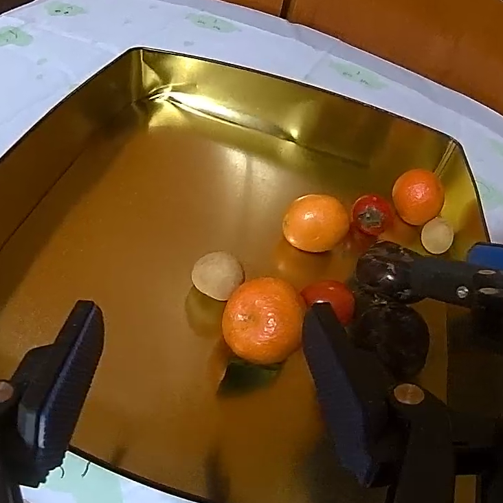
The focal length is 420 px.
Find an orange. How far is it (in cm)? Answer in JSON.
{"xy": [263, 319], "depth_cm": 18.0}
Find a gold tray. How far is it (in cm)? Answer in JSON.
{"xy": [40, 192], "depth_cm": 25.3}
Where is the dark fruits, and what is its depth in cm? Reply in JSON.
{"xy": [394, 330], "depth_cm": 18.7}
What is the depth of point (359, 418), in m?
0.072
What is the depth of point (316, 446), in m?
0.169
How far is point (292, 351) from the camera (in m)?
0.181
